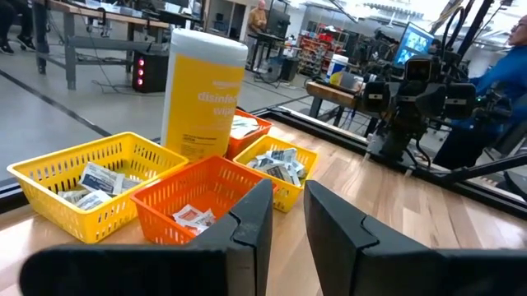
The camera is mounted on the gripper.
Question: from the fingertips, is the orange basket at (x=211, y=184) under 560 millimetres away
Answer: Yes

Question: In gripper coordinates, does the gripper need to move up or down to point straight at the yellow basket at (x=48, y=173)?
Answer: down

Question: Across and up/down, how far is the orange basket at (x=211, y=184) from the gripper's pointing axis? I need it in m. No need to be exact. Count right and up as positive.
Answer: [-0.09, -0.13]

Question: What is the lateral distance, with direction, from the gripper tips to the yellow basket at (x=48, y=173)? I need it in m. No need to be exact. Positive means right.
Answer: -0.26

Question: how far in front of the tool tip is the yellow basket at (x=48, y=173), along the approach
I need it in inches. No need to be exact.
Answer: 7

